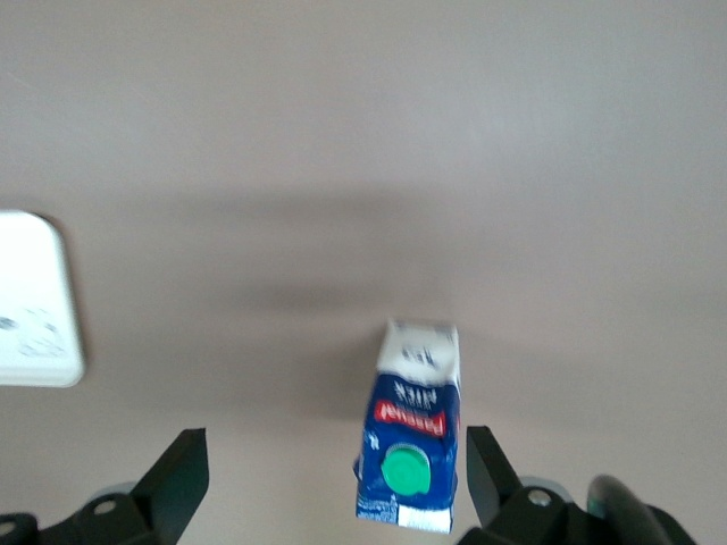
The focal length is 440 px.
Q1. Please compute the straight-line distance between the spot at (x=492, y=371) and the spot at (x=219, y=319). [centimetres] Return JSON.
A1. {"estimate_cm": 32.0}

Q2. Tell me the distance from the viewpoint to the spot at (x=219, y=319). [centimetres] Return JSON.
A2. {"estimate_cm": 51.5}

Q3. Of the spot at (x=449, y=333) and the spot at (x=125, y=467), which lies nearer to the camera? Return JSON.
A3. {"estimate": "spot at (x=449, y=333)"}

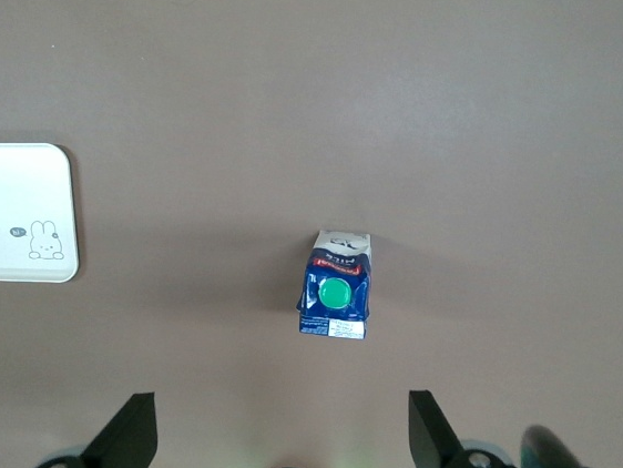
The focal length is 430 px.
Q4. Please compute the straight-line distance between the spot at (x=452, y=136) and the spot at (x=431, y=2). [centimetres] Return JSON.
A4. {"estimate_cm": 18.0}

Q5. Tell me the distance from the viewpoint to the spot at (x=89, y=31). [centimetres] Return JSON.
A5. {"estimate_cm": 62.5}

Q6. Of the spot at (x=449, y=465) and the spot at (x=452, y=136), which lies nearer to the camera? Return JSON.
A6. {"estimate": "spot at (x=449, y=465)"}

